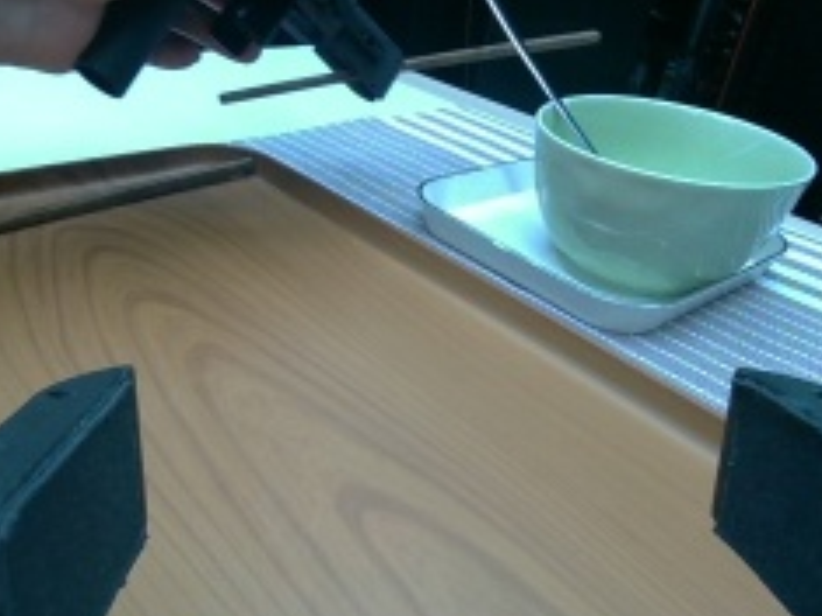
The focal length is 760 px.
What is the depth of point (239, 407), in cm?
25.0
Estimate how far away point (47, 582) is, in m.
0.072
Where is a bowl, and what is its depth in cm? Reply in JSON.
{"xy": [669, 208], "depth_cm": 30.3}
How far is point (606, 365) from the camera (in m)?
0.284
